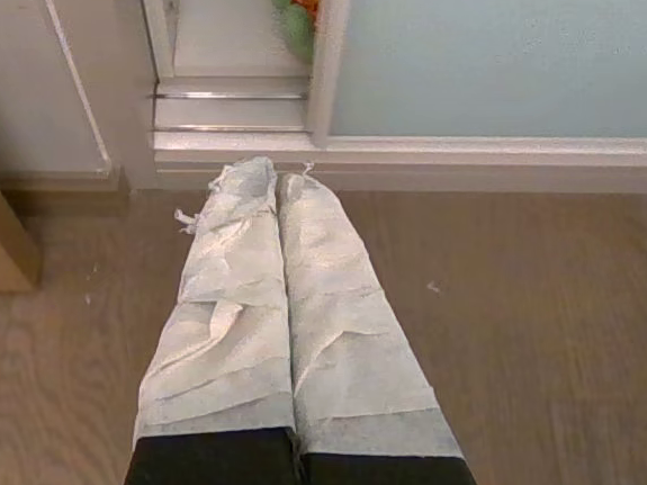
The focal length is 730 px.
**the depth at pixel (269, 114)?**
Close to 781 millimeters.

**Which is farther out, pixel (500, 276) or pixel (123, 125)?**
It's pixel (500, 276).

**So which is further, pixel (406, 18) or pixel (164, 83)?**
That's pixel (164, 83).

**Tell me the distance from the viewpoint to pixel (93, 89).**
It's about 617 millimeters away.

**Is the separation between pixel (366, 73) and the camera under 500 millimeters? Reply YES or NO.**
NO

